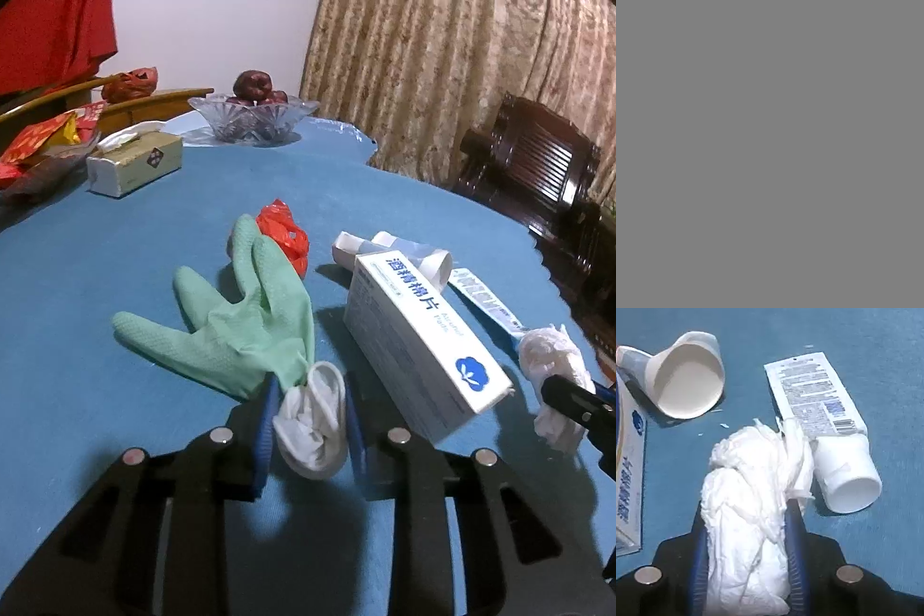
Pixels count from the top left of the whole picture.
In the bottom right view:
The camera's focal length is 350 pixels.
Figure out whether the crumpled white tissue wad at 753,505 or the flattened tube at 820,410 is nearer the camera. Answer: The crumpled white tissue wad is nearer the lens.
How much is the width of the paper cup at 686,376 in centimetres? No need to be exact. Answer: Probably around 6 cm.
